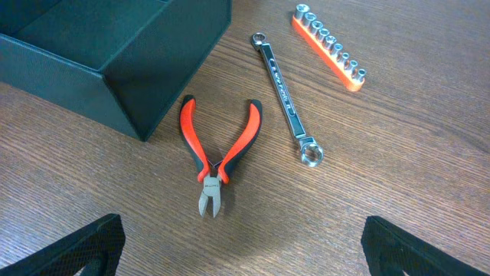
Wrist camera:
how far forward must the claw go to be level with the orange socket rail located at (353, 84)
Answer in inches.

Something like 6.9 in.

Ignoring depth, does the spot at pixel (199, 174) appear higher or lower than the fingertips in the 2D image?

In the 2D image, the spot at pixel (199, 174) appears higher than the fingertips.

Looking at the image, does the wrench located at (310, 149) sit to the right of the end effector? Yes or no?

yes

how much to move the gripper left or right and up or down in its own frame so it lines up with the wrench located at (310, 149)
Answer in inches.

It's 2.3 in right and 1.1 in down.

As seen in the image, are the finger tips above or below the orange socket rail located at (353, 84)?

In the image, the finger tips are below the orange socket rail located at (353, 84).

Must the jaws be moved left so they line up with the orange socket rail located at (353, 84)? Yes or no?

no

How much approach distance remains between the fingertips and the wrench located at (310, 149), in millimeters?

The wrench located at (310, 149) is 121 mm ahead.

